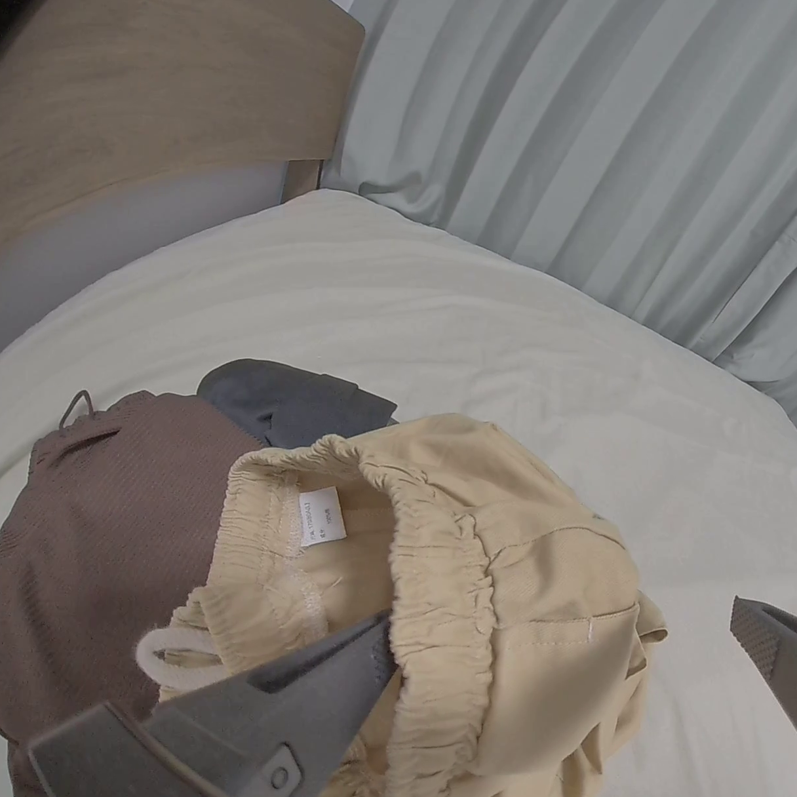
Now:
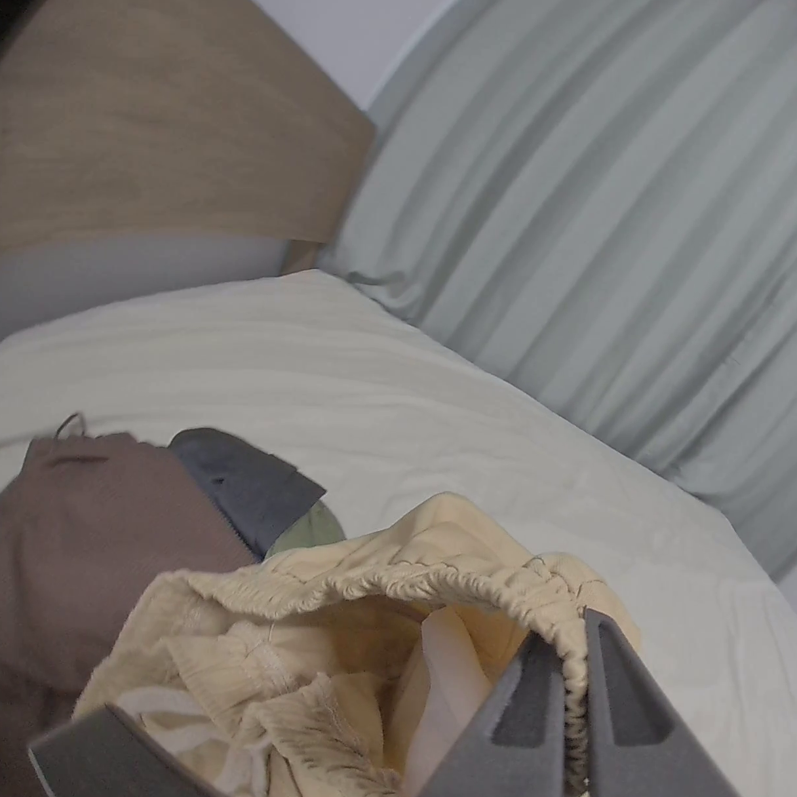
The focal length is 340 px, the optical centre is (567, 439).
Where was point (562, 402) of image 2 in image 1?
[609, 291]
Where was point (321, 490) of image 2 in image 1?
[391, 406]
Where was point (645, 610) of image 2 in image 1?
[732, 500]
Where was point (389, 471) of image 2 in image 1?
[457, 375]
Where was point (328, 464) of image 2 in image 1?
[388, 377]
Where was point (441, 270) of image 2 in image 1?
[460, 163]
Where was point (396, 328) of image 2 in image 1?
[424, 232]
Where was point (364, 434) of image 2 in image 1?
[419, 340]
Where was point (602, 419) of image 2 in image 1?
[652, 307]
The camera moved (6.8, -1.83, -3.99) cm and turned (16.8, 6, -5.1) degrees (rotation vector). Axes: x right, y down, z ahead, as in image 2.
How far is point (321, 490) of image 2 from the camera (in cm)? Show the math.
Match in image 1: (391, 406)
Lens distortion: too large to triangulate
Estimated depth ~ 28.7 cm
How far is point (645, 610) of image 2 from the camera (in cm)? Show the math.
Match in image 1: (732, 500)
Lens distortion: too large to triangulate
Estimated depth ~ 51.9 cm
